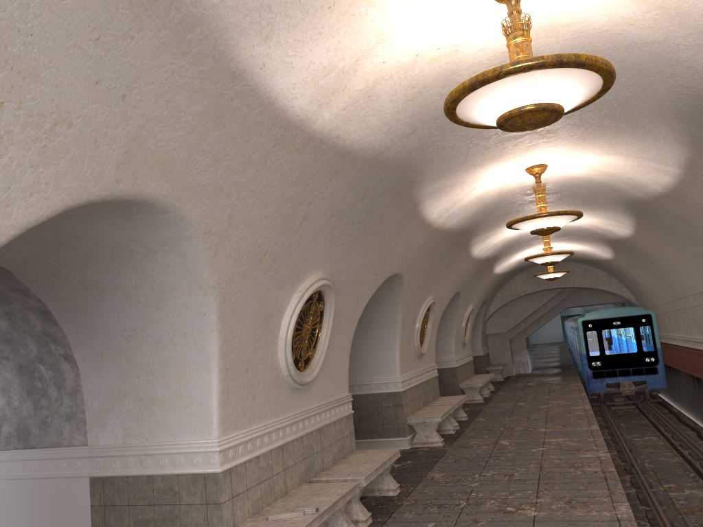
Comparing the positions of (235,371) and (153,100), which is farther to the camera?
(235,371)

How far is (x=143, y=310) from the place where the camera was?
4900 mm

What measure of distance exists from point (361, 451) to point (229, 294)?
374cm

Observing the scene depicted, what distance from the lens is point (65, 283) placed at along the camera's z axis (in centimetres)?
482

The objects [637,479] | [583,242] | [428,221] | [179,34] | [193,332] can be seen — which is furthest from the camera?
[583,242]

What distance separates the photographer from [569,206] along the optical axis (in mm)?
11269

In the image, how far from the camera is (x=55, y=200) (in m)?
3.01

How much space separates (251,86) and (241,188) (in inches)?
34.8

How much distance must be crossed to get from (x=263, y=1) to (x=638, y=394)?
2137 cm

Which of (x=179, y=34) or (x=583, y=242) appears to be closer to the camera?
(x=179, y=34)

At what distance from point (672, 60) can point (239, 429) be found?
4.62 meters

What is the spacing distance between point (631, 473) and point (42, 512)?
993 cm

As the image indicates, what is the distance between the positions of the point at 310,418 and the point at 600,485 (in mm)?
3389

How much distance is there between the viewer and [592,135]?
22.8 feet

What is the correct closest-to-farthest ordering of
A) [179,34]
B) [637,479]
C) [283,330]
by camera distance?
[179,34]
[283,330]
[637,479]

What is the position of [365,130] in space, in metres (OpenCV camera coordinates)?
(0.12, -1.12, 5.12)

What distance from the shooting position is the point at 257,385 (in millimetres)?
5578

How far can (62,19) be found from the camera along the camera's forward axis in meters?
2.50

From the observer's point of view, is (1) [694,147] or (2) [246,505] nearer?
(2) [246,505]

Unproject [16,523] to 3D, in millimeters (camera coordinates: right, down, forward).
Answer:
(-3000, 2329, 5457)

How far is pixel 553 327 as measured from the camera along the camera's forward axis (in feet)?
189

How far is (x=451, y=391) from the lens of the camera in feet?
53.0

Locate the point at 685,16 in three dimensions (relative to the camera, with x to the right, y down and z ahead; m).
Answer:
(2.24, -1.66, 4.08)
